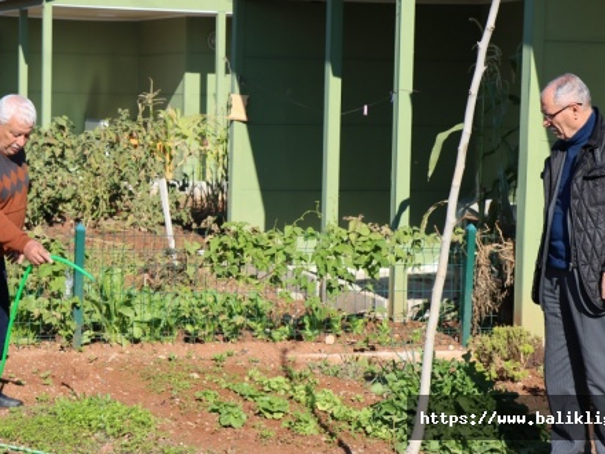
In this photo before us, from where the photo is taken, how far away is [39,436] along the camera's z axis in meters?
6.52

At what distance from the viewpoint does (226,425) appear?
6.86 metres

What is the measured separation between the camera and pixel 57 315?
324 inches

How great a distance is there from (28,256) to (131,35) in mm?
18052

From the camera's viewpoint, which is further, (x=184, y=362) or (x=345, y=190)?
(x=345, y=190)

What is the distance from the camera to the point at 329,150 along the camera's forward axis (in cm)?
1097

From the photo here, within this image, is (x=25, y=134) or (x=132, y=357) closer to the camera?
(x=25, y=134)

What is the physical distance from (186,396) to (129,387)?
40 centimetres

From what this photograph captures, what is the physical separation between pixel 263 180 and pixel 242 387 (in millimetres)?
5873

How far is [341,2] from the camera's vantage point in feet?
35.5

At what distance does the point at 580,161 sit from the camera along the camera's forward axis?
575cm

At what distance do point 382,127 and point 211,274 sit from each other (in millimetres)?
4871

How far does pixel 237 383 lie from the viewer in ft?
25.3

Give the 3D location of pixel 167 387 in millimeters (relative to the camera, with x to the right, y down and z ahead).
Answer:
(-801, 948, 7525)

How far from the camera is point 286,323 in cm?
891

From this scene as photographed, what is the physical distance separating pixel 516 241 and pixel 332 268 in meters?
1.33

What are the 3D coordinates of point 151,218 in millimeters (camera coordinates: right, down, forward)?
(-1650, -98, 13945)

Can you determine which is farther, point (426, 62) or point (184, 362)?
point (426, 62)

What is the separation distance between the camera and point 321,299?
30.3ft

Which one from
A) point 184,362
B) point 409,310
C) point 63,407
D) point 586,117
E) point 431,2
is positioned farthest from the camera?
point 431,2

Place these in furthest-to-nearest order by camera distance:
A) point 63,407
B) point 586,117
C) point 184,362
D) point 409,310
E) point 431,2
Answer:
point 431,2 → point 409,310 → point 184,362 → point 63,407 → point 586,117

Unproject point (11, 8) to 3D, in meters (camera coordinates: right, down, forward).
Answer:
(-4.59, -3.44, 20.00)

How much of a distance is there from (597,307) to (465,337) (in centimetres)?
324
